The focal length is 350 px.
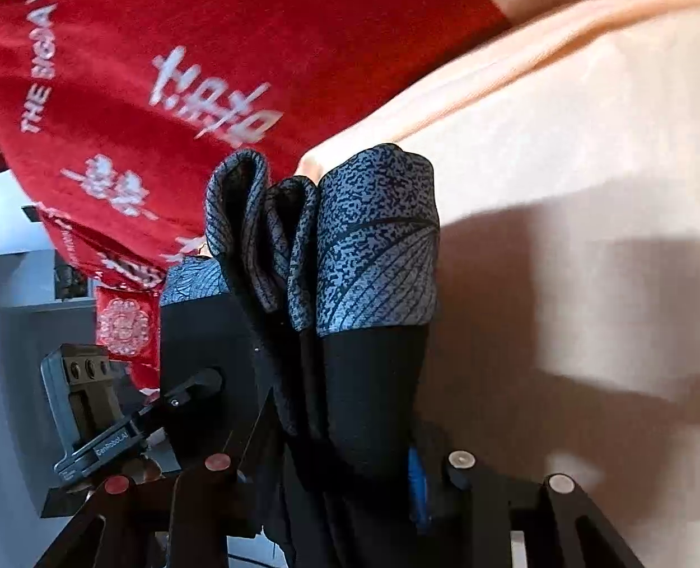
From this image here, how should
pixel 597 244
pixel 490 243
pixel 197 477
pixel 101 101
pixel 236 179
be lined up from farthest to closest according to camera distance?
pixel 101 101 > pixel 490 243 > pixel 597 244 > pixel 236 179 > pixel 197 477

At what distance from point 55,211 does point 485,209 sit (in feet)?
3.037

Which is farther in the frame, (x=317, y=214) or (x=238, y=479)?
(x=317, y=214)

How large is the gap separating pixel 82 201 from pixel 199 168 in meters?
0.378

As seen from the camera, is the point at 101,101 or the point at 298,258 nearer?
the point at 298,258

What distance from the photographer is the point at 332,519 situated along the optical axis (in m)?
0.088

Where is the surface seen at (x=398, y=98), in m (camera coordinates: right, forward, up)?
(0.042, 0.259, 0.158)

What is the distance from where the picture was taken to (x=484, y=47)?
0.187 meters

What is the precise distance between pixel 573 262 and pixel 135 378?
194.4 cm

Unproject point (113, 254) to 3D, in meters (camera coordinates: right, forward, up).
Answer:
(-0.808, 0.979, 0.115)

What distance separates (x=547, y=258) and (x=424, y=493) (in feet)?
0.492

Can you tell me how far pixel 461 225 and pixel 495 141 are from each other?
0.062 metres

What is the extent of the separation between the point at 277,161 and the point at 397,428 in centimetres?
35.8

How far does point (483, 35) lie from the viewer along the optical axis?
0.184 m

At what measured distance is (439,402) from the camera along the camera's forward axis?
8.68 inches

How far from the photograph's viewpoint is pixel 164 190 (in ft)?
1.613

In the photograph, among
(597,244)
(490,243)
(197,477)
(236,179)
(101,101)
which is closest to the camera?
(197,477)

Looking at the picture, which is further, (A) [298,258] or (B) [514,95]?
(B) [514,95]

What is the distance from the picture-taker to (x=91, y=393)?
8.53 inches

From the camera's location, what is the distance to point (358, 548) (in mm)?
83

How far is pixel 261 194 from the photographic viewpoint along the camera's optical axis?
0.093m

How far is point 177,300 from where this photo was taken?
24.5 cm

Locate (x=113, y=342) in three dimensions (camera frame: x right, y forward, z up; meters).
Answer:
(-1.183, 1.412, -0.275)
